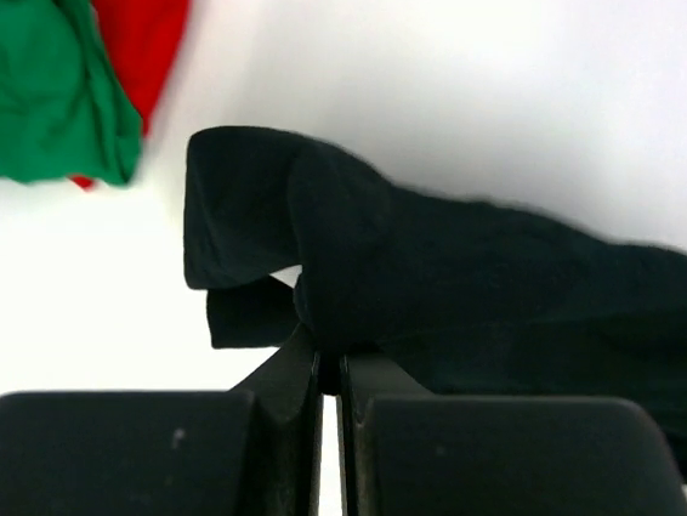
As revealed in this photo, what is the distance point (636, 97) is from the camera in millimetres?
454

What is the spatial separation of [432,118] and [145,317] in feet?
1.06

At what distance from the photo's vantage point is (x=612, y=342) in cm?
31.5

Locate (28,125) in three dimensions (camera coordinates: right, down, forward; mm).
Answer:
(-241, -101, 358)

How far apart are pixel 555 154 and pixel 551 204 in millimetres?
47

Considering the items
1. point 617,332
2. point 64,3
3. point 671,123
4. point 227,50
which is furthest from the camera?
point 671,123

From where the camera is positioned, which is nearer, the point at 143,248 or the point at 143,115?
the point at 143,115

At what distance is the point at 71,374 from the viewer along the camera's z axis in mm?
438

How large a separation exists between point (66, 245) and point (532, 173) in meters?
0.44

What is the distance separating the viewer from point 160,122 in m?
0.42

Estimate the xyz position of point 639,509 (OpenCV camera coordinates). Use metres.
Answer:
(0.019, 0.016, 0.030)

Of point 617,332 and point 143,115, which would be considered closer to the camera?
point 617,332

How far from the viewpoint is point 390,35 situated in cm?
42.9

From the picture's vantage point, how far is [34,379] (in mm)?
435

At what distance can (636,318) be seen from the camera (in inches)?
12.27

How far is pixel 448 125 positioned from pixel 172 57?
0.820ft

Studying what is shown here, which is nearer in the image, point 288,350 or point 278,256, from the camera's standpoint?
point 288,350

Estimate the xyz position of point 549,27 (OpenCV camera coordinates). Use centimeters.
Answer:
(19.1, -21.4, 44.0)

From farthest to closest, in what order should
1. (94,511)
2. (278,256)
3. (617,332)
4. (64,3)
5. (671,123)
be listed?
(671,123) > (64,3) > (617,332) > (278,256) > (94,511)

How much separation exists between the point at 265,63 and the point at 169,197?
147mm

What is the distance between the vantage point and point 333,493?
0.47 m

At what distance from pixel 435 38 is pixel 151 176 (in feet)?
0.94

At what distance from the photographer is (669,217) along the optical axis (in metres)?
0.47
